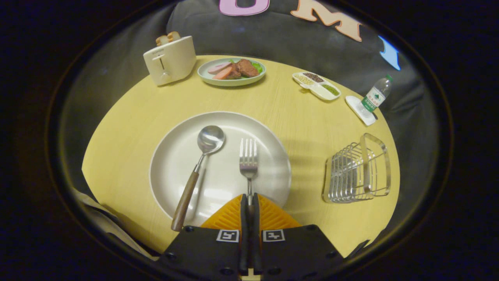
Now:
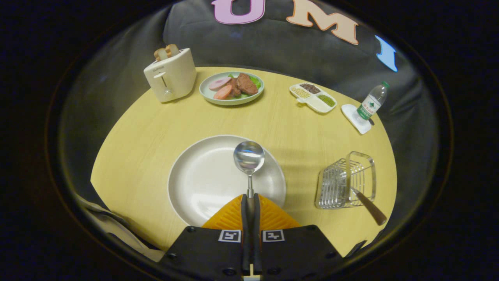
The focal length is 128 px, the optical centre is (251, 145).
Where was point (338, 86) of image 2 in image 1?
[341, 79]
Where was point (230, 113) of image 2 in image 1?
[228, 93]
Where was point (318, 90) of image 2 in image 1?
[321, 80]
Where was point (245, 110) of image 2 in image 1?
[245, 91]
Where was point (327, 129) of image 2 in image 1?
[332, 116]
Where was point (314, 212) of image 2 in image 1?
[321, 205]
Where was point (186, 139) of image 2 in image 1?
[178, 119]
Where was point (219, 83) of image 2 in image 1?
[219, 67]
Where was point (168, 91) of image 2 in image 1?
[166, 74]
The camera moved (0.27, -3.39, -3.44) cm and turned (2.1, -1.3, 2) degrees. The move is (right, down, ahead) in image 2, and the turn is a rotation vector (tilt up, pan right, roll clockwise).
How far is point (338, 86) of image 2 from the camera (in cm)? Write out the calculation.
Match in image 1: (341, 79)
Lens distortion: too large to triangulate
Depth: about 46.4 cm
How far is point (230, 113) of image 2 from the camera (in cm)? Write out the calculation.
Match in image 1: (228, 93)
Lens distortion: too large to triangulate
Depth: about 33.5 cm
